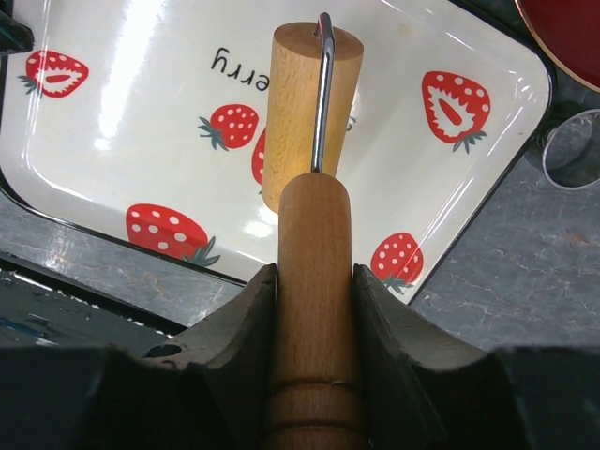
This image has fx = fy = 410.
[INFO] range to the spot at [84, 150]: 30.9 cm
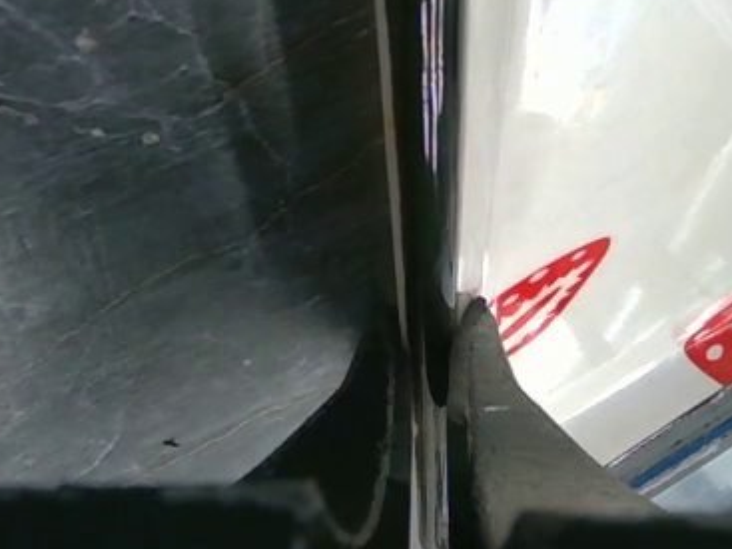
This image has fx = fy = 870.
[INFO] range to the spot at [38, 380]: 11.5 cm
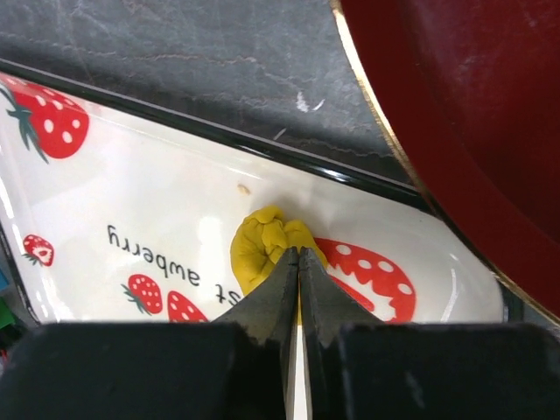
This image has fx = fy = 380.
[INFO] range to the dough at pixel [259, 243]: 16.4 cm
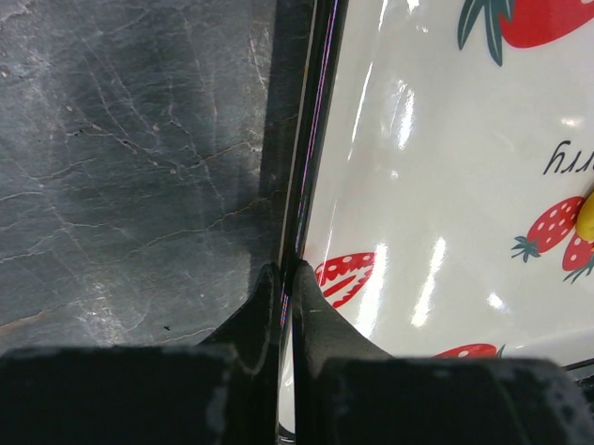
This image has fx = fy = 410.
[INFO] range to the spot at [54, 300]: 13.5 cm
